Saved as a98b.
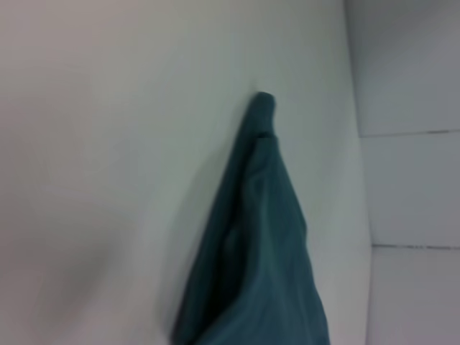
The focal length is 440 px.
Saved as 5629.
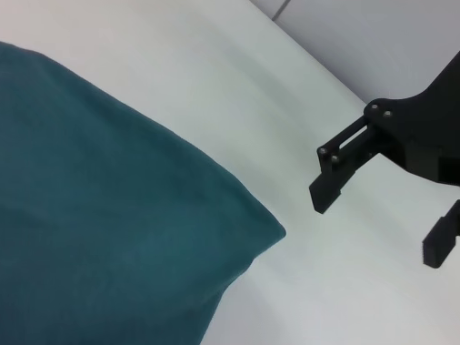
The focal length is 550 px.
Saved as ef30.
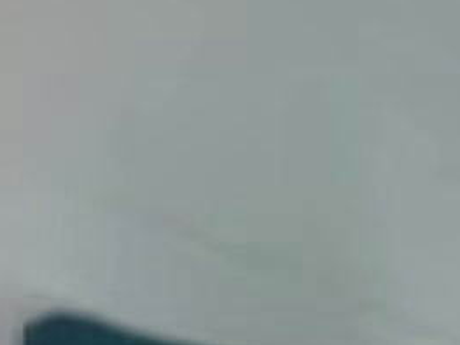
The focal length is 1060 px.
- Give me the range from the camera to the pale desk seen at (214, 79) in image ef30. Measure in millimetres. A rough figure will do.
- Roughly 395 mm.
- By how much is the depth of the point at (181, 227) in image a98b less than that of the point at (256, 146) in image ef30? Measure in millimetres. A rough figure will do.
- 151 mm.
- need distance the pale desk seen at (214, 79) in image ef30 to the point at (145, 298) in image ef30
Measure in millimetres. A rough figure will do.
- Roughly 106 mm.
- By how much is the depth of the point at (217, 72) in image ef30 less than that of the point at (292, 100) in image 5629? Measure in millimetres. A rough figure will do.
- 213 mm.
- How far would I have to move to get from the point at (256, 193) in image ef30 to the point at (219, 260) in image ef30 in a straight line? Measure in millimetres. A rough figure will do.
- Roughly 37 mm.
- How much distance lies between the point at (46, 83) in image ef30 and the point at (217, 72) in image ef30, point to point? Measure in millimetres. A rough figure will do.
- Roughly 76 mm.
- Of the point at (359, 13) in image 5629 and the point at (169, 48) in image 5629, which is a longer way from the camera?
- The point at (359, 13) in image 5629.
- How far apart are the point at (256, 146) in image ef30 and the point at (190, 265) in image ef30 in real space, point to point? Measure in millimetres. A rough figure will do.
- Roughly 68 mm.
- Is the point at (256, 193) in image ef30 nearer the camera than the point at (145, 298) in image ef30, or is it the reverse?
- The point at (145, 298) in image ef30.
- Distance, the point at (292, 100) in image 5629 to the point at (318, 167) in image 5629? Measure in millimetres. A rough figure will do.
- Roughly 105 mm.
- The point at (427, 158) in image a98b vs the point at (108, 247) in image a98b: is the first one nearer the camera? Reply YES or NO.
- NO.
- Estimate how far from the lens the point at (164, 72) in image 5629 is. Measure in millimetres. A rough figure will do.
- Roughly 495 mm.
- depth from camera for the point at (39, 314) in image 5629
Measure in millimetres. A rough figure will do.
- Roughly 272 mm.
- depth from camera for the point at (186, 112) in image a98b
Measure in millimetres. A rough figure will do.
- Roughly 247 mm.
